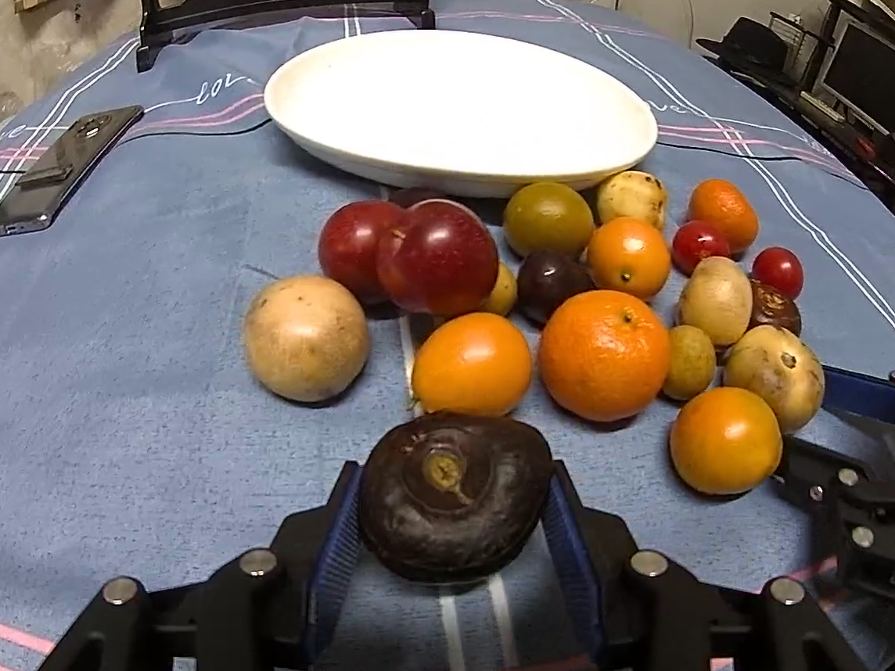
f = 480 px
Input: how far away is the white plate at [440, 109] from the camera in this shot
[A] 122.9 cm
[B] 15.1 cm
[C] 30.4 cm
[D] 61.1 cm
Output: C
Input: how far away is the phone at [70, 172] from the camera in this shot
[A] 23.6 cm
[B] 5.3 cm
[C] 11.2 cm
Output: A
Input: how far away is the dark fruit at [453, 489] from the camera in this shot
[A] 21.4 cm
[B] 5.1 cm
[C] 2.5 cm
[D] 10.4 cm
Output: D
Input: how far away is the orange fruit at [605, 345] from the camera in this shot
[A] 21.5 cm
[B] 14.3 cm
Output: B
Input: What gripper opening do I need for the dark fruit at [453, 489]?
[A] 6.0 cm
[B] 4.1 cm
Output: B
